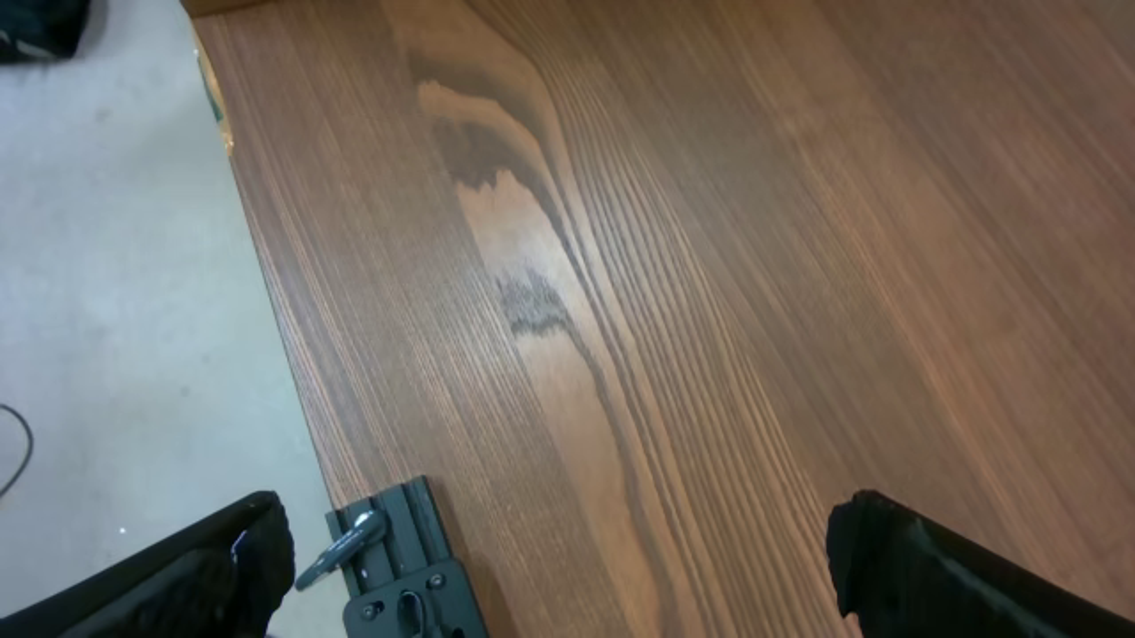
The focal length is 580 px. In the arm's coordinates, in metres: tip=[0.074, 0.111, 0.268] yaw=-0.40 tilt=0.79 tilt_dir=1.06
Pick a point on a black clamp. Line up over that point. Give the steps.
Black clamp: at (403, 573)
Going straight down, the gripper lands at: (517, 515)
Offset right in the image ≈ -0.065 m
Offset up in the image ≈ -0.033 m
Image right, in the arm's axes = (cos(yaw), sin(yaw)) = (cos(-0.40), sin(-0.40)) = (0.921, -0.389)
Image up, in the arm's axes = (-sin(yaw), cos(yaw)) = (0.389, 0.921)
Move = offset right × image right + offset up × image up = -0.065 × (0.921, -0.389) + (-0.033) × (0.389, 0.921) = (-0.073, -0.005) m
Target = tip + move = (0.074, 0.111) + (-0.073, -0.005) = (0.001, 0.106) m
Distance to move = √((-0.073)² + (-0.005)²) = 0.073 m
Lined up before the move (within 0.02 m)? 0.073 ≥ 0.02, so no
